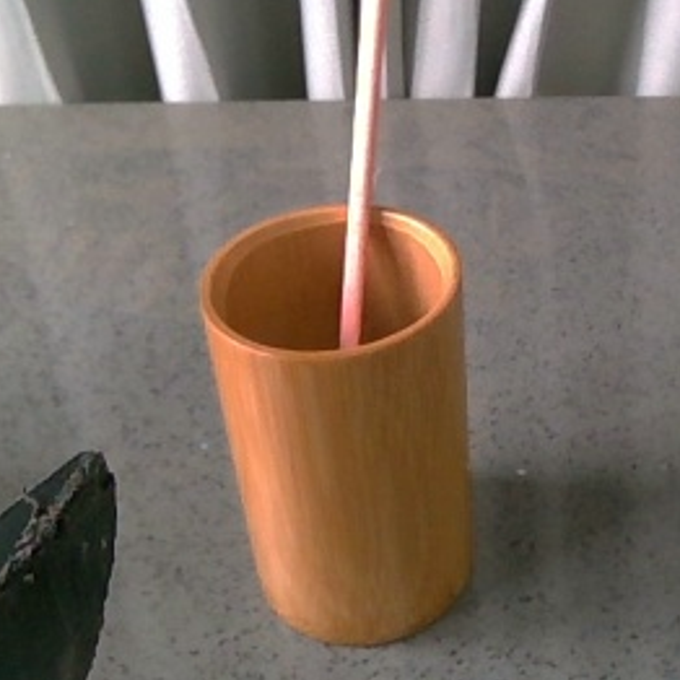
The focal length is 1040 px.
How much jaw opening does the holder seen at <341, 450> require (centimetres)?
Around 7 centimetres
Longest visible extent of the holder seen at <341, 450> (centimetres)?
Around 15 centimetres
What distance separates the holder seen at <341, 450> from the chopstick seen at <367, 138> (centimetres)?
Around 10 centimetres
